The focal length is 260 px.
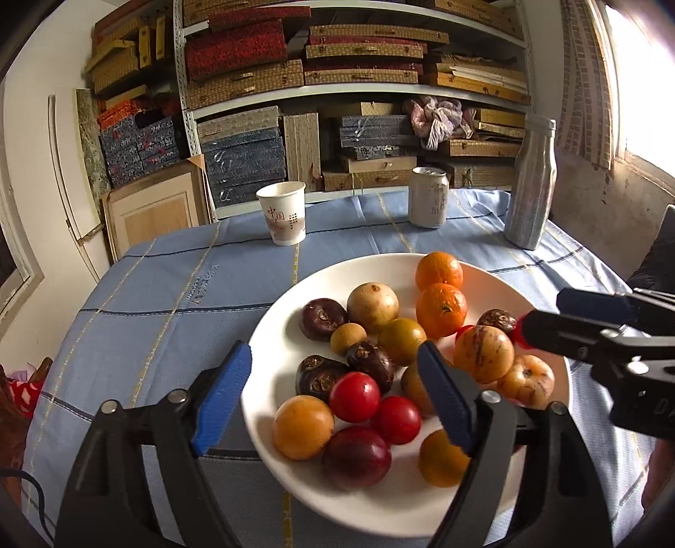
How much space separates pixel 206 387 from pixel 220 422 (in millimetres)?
13

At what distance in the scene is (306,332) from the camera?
21.5cm

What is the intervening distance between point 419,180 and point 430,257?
182 millimetres

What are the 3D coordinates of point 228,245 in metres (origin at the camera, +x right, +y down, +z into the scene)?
(-0.176, -0.053, 0.408)

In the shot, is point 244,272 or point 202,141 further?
point 202,141

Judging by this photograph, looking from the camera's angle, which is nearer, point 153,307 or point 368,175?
point 153,307

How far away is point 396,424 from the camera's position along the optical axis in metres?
0.13

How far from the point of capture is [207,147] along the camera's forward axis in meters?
1.02

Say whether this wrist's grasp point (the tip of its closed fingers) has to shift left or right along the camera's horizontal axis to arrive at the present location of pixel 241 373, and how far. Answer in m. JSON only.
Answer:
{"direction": "left", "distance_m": 0.036}

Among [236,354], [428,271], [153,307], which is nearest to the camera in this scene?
[236,354]

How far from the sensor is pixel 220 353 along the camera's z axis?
0.23 m

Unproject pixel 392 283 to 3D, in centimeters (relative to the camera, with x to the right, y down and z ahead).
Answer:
(6.2, 0.6, 26.8)

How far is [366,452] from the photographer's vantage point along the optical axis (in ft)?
0.36

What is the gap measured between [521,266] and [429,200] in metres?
0.17

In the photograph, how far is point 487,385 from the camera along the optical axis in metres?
0.15

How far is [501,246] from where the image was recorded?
0.34 m

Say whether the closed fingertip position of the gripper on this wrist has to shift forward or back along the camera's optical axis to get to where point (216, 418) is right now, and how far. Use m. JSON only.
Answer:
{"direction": "back", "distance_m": 0.062}

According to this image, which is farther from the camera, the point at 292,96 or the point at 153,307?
the point at 292,96

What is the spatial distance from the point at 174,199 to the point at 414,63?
136.0 cm

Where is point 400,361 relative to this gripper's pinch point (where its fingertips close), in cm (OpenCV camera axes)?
(4.8, 2.5, 4.6)

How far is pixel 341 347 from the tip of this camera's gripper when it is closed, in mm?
64

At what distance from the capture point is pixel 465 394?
0.07 metres

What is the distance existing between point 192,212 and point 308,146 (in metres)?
0.63

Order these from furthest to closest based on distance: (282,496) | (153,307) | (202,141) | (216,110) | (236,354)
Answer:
1. (202,141)
2. (216,110)
3. (153,307)
4. (282,496)
5. (236,354)

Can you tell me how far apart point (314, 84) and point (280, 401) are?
1.20 m

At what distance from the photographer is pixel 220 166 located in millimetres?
1083

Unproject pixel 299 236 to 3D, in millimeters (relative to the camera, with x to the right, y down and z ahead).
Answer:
(-52, -63, 390)
